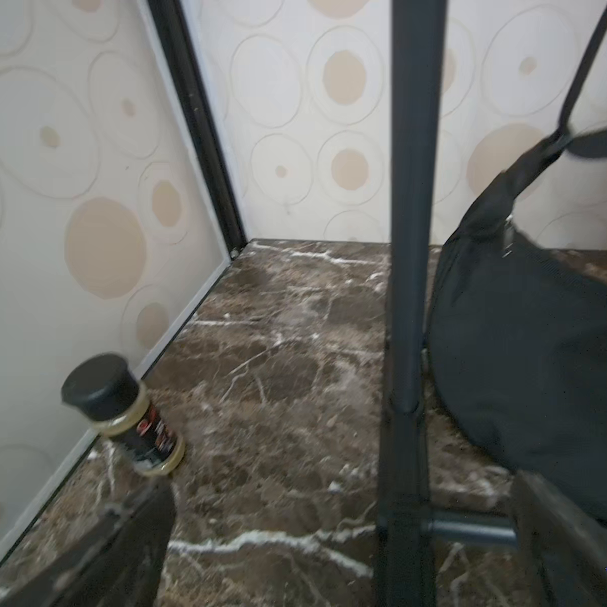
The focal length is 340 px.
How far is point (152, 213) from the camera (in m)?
0.443
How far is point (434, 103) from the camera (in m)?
0.126
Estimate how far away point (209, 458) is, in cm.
29.1
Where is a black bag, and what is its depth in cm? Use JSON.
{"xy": [598, 368], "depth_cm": 26.6}
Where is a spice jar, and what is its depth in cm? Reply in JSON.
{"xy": [125, 415], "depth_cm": 23.9}
